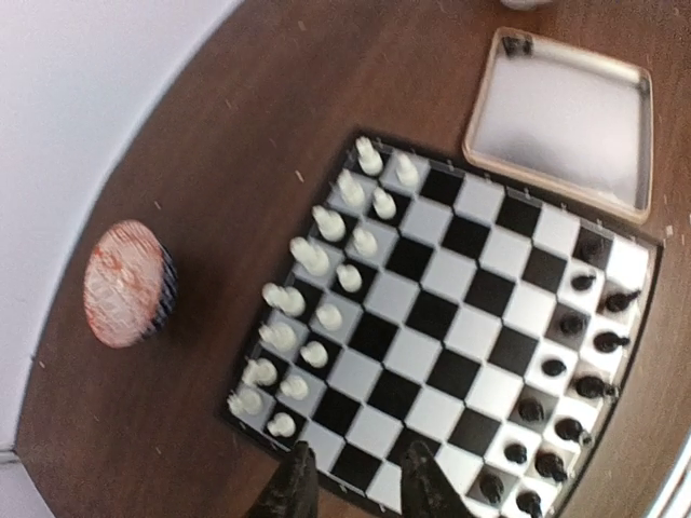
estimated depth of the spot at <523, 380> (inches) = 8.9
the spot at <352, 403> distance from lens (inches) = 9.9
the spot at <547, 471>–the spot at <415, 219> distance (inches) = 8.3
